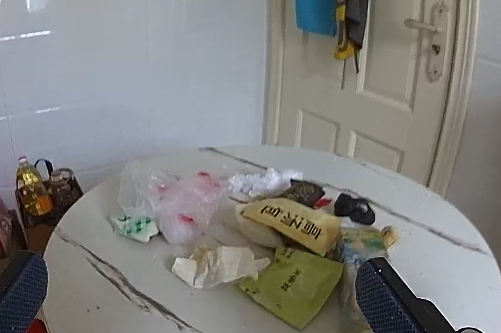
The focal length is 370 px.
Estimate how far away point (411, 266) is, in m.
0.35
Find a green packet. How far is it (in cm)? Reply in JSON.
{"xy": [290, 285], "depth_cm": 32.9}
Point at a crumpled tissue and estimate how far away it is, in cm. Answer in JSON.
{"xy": [220, 264], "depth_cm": 36.8}
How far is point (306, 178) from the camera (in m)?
0.56
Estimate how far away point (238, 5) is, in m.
1.47
